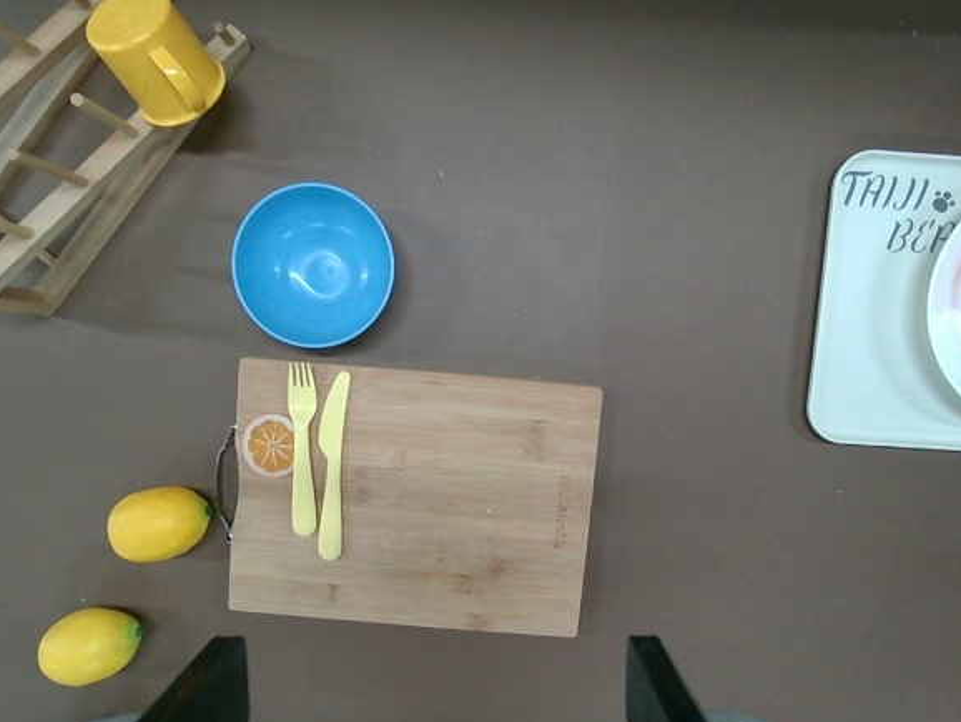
Please work out how wide the orange at x=268, y=433 is. In metres, please. Number only.

0.046

What's the spatial distance between the wooden cutting board at x=468, y=469 and the fruit at x=87, y=647 in metres? Number only.

0.367

